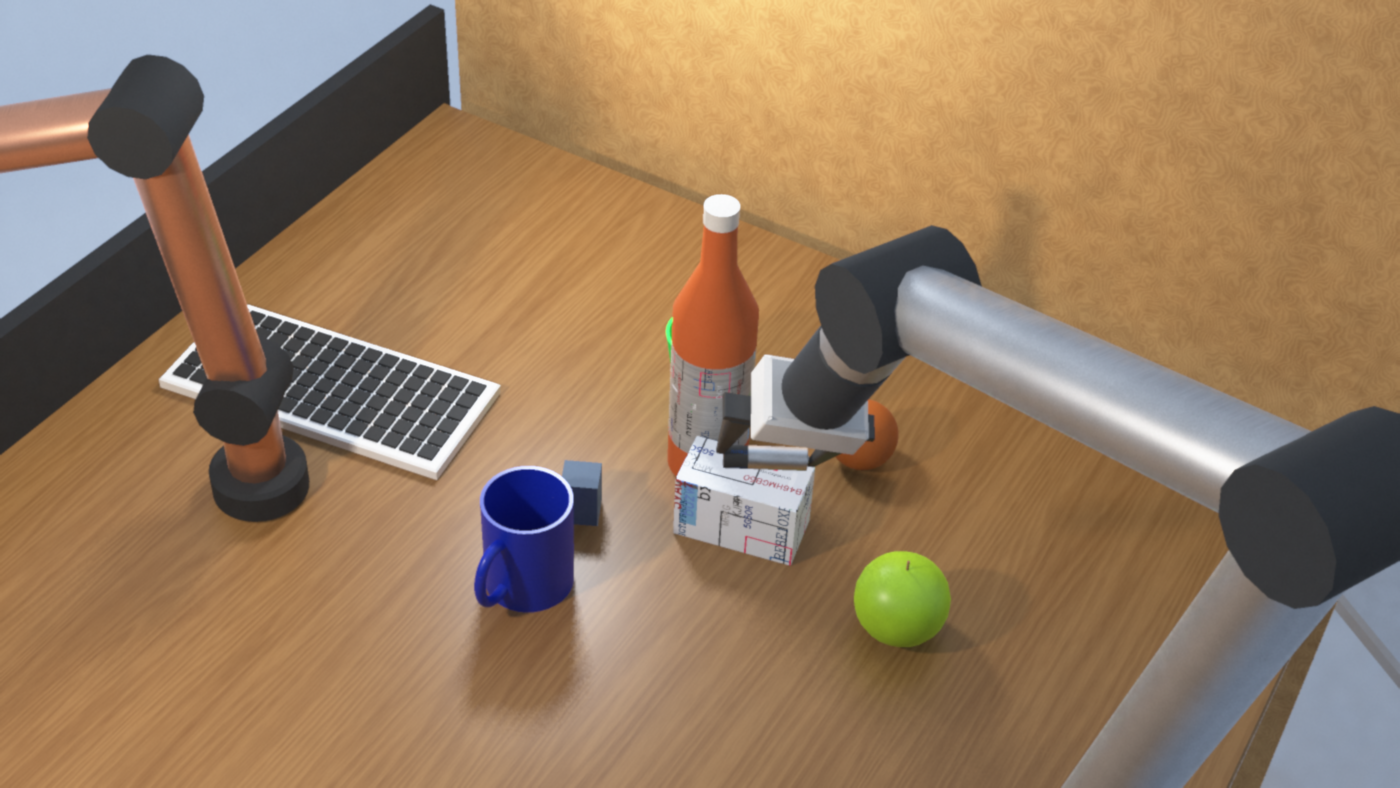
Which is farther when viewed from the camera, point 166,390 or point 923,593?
point 166,390

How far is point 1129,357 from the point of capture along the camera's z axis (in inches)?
40.74

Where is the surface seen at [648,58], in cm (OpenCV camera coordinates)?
(-5.6, -36.7, 205.2)

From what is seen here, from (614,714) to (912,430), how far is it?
0.443 metres

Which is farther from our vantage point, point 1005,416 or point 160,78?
point 1005,416

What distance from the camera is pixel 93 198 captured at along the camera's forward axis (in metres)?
3.552

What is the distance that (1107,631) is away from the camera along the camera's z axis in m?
1.638

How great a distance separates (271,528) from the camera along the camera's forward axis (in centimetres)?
168.9

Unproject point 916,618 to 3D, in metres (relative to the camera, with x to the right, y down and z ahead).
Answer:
(0.181, 0.188, 1.568)

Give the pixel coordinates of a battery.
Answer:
(766,458)

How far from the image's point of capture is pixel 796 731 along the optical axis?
5.077 feet

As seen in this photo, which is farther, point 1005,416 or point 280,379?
point 1005,416

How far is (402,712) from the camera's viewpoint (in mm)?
1547

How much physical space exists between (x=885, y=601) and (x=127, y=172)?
0.699 m

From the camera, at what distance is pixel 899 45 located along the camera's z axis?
1866mm

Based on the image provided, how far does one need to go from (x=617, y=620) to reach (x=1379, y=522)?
851 millimetres

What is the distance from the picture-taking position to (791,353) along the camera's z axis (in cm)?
188.7

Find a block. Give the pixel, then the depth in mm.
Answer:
(584, 490), 1675 mm

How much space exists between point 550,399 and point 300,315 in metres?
0.283
